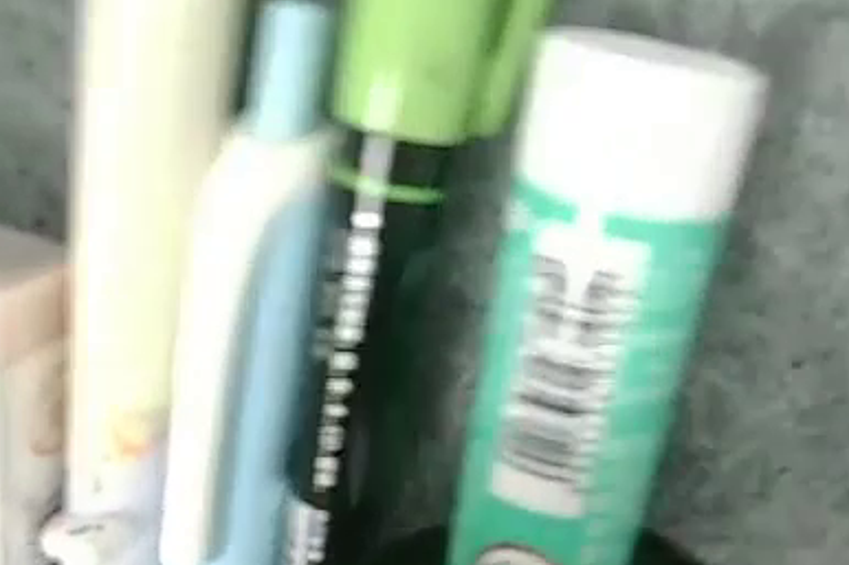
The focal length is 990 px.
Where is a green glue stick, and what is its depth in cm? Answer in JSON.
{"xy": [590, 317], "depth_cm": 9.0}
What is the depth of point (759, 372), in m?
0.110
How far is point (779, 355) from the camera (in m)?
0.109
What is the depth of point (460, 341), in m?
0.109
